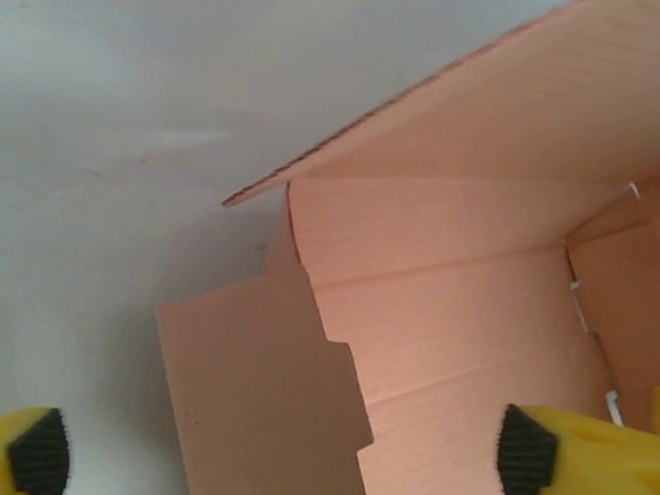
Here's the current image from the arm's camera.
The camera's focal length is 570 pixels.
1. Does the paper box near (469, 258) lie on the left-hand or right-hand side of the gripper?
right
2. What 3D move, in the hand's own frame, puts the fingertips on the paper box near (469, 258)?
2.6 inches right, then 1.0 inches down, then 4.2 inches forward
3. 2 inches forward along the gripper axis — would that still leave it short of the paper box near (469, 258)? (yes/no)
yes
